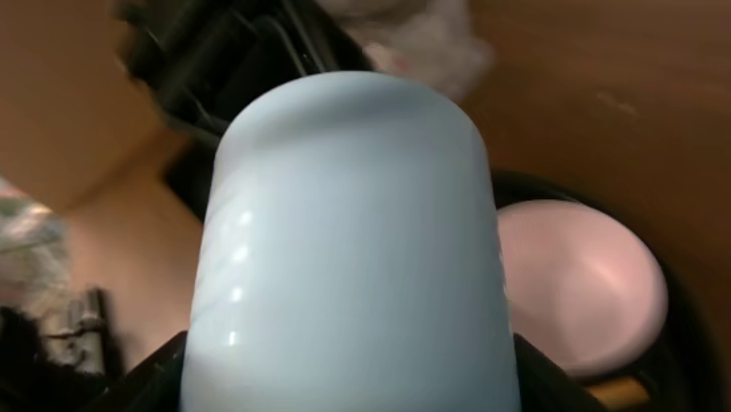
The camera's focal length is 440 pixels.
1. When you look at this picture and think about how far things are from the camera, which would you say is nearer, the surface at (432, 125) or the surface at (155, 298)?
the surface at (432, 125)
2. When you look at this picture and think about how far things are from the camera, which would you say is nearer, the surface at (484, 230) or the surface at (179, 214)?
the surface at (484, 230)
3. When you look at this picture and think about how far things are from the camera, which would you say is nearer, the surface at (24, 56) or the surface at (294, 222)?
the surface at (294, 222)
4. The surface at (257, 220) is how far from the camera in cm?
approximately 8.1 cm
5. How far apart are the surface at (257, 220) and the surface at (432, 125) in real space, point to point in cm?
approximately 4.1 cm
